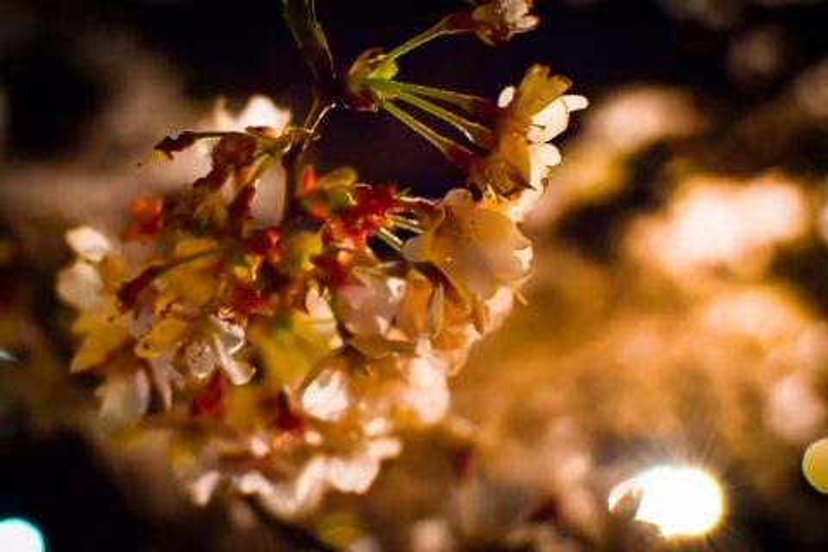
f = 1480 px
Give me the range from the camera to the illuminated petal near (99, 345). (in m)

0.362 meters

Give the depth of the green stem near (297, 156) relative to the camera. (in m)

0.336 meters

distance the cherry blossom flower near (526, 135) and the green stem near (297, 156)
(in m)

0.052 meters

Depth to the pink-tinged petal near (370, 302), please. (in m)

0.341 meters

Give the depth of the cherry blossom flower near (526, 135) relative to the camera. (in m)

0.331 meters

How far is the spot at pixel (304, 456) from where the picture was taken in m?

0.411 meters

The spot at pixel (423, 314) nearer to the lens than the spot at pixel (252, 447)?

yep

